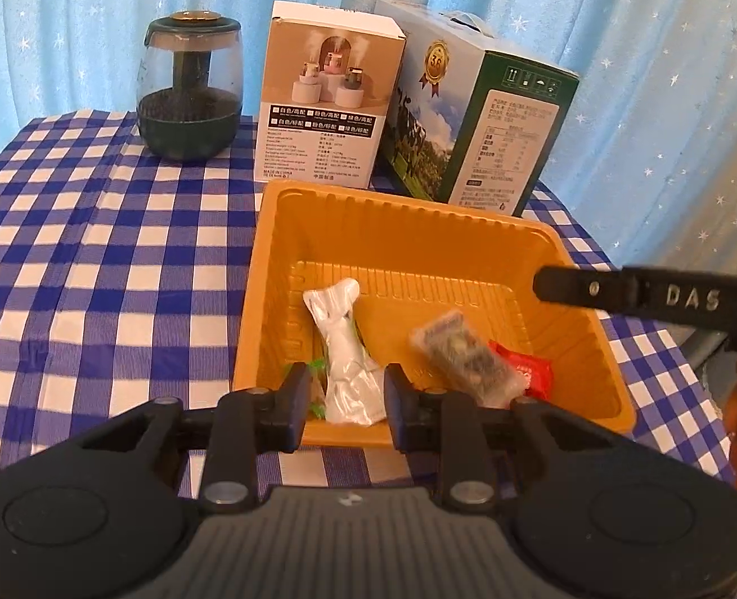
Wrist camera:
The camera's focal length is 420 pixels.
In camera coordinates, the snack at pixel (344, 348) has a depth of 29 centimeters.
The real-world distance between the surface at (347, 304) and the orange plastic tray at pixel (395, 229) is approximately 9 centimeters.
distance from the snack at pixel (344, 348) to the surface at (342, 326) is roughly 2 centimeters
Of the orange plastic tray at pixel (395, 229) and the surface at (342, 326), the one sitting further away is the orange plastic tray at pixel (395, 229).
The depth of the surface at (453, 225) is 36 centimeters.
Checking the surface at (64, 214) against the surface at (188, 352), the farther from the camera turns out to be the surface at (64, 214).
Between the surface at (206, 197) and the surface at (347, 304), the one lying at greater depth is the surface at (206, 197).
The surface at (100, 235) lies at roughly 33 centimeters from the camera.
